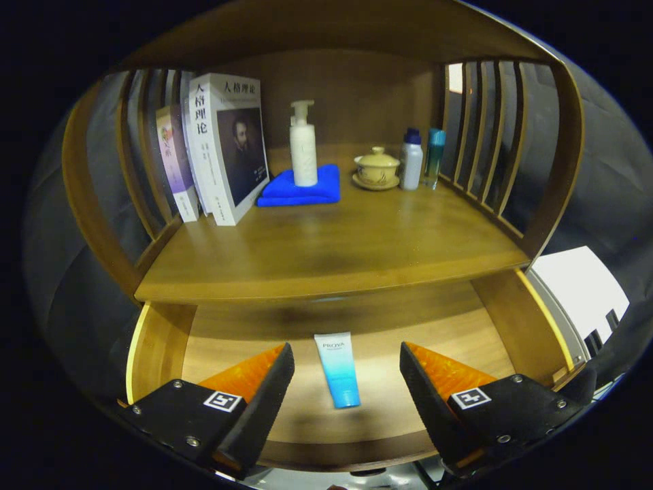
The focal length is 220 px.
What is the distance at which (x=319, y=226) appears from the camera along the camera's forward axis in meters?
0.301

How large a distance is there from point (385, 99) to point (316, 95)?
0.142 m

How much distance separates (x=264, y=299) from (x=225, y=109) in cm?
27.9

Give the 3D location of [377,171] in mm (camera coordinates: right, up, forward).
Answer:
(84, 143, 353)

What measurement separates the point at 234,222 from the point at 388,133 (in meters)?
0.377

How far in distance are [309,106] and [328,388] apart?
0.541 meters

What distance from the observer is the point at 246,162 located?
32.1 centimetres

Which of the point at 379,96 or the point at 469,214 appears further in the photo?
the point at 379,96

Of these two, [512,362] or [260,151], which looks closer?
[512,362]

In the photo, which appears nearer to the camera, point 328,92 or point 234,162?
point 234,162

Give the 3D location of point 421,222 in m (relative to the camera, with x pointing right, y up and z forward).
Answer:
(0.136, 0.039, 0.299)

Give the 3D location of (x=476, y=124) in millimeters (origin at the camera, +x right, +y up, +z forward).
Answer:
(259, 254, 271)

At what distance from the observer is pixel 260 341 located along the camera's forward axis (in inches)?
10.89

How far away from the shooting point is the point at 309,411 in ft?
0.635

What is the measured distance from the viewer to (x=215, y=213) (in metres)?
0.300

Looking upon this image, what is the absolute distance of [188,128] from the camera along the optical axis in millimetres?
213

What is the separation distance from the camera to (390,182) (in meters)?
0.374

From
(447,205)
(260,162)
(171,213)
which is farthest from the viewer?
(260,162)

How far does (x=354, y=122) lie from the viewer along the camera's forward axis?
1.301 ft

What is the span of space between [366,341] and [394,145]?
45.2cm

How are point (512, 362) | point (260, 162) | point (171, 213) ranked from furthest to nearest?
point (260, 162) → point (171, 213) → point (512, 362)

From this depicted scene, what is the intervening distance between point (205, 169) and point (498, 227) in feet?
1.449

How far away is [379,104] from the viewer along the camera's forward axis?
1.206 ft
